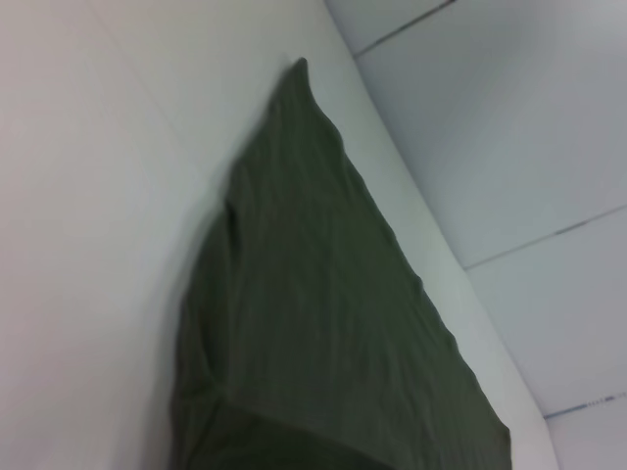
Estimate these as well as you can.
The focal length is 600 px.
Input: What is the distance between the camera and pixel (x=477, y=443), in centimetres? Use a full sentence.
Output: The estimated depth of pixel (x=477, y=443) from the camera is 58.5 centimetres.
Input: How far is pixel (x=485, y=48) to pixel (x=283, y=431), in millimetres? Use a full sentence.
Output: The actual distance between pixel (x=485, y=48) and pixel (x=283, y=431) is close to 685 millimetres.
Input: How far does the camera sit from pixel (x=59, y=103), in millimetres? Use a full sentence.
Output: The camera sees pixel (x=59, y=103) at a depth of 230 millimetres.
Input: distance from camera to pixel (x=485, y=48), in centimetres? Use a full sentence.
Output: From the lens, pixel (x=485, y=48) is about 80.9 centimetres away.
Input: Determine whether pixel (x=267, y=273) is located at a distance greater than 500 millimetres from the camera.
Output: No.
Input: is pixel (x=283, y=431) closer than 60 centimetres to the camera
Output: Yes.
